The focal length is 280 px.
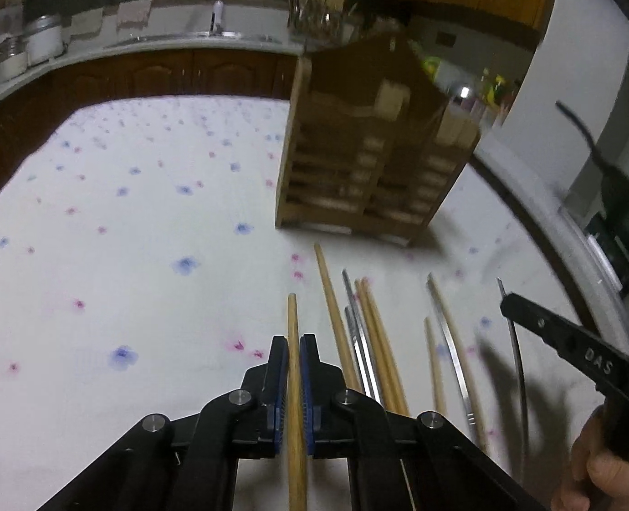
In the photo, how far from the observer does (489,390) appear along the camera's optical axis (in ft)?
0.592

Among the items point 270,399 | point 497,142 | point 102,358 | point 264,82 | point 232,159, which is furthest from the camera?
point 264,82

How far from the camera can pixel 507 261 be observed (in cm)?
31.2

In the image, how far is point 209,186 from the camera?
255 mm

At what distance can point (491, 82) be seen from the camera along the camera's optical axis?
0.870 metres

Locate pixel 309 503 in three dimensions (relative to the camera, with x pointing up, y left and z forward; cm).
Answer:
(-13.1, -0.1, 10.6)

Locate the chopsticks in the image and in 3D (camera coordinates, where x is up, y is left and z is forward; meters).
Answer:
(372, 329), at (-0.052, -0.042, 0.193)

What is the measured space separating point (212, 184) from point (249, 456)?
24.8cm

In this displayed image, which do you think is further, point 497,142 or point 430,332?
point 497,142

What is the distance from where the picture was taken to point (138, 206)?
0.701 feet

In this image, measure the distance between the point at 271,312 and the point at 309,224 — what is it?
9.7cm

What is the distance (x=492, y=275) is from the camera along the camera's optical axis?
0.921 ft

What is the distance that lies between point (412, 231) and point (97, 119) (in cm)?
49.0

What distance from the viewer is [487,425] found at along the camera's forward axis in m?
0.158

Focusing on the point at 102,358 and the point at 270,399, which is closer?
the point at 270,399

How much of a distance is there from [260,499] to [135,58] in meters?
1.352

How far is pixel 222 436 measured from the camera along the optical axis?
5.6 cm

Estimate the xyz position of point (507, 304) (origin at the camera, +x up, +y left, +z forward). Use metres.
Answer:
(-0.033, -0.144, 0.170)

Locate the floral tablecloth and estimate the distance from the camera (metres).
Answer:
[121,269], 0.169 metres
